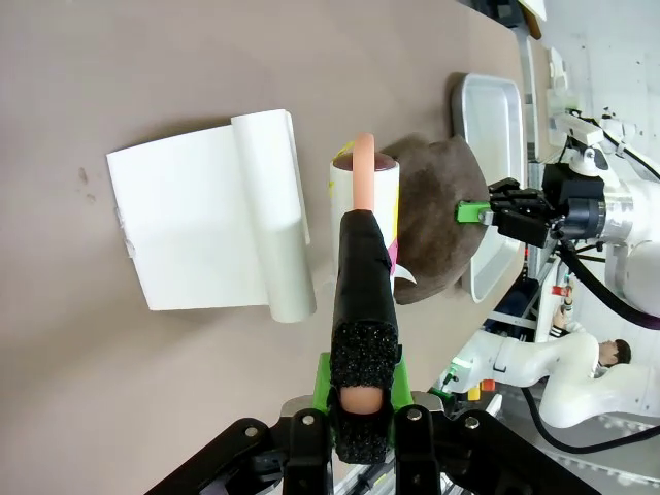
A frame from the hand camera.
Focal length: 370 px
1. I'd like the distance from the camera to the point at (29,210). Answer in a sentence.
The point at (29,210) appears at a camera distance of 159 mm.
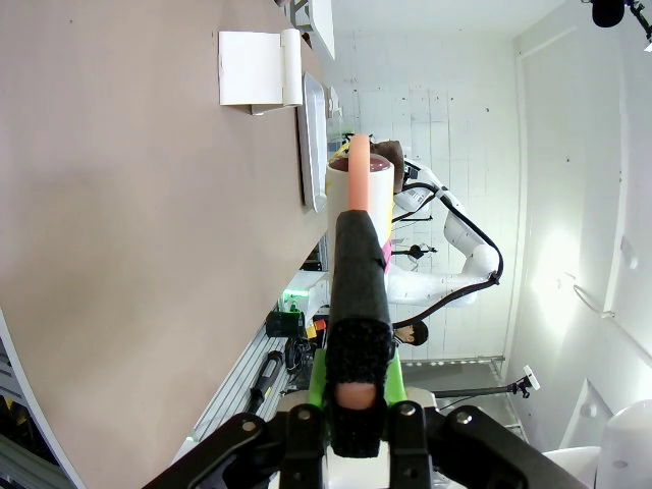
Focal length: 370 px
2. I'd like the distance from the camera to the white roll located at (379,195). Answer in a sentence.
The white roll located at (379,195) appears at a camera distance of 197 mm.
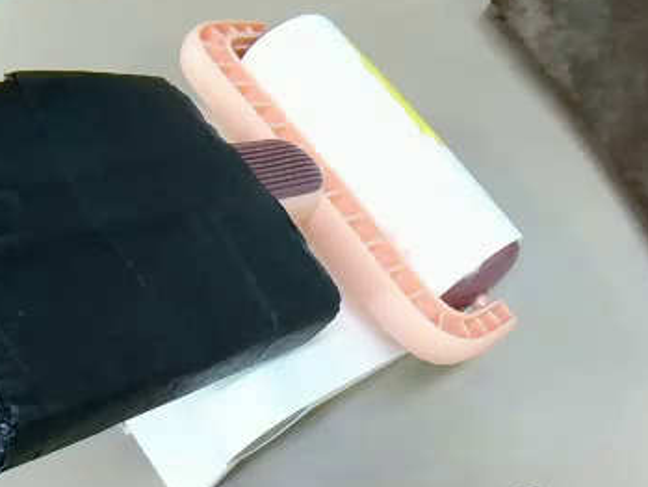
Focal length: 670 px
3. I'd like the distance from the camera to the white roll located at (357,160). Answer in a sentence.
The white roll located at (357,160) appears at a camera distance of 200 mm.
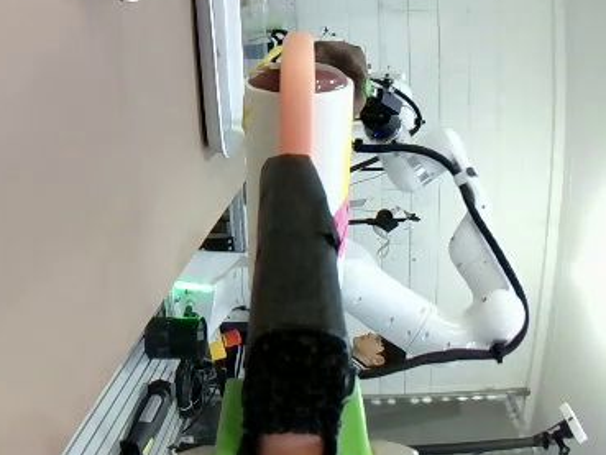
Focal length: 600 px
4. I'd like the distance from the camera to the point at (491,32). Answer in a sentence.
The point at (491,32) appears at a camera distance of 3686 mm.
